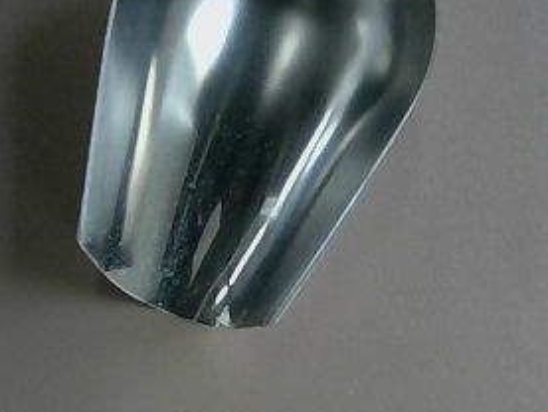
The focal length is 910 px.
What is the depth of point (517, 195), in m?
0.322
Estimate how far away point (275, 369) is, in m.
0.321
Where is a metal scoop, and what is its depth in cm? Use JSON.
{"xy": [268, 50], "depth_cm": 29.7}
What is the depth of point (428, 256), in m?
0.321
